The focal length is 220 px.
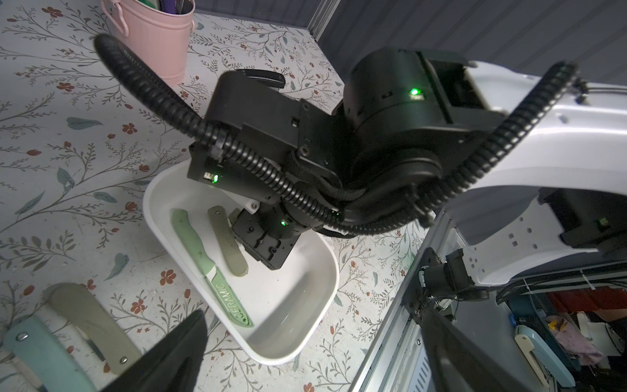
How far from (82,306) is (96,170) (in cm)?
14.7

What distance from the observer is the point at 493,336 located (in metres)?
0.58

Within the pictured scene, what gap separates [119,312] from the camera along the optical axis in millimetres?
228

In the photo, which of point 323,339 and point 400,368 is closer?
point 323,339

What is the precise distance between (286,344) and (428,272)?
37.3 cm

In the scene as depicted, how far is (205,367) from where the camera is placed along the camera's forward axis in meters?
0.25

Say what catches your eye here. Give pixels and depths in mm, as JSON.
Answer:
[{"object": "slim olive folding knife", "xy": [228, 244], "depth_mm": 310}, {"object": "matte green sheathed knife", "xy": [204, 258], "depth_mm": 284}]

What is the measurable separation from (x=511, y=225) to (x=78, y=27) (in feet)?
2.28

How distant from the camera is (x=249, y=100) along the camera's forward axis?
117 millimetres

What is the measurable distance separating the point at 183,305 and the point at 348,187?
25.0 centimetres

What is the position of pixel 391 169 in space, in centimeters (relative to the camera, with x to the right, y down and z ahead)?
(3.9, -1.2, 11.1)

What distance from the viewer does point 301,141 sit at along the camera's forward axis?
0.413 feet

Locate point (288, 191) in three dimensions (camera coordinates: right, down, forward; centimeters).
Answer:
(-1.4, -0.2, 12.7)

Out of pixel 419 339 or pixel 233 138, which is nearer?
pixel 233 138

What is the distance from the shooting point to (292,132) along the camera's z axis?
0.409ft

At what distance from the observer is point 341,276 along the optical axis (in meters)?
0.40

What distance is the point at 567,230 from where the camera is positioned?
0.25 metres

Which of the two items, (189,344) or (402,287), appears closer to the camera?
(189,344)
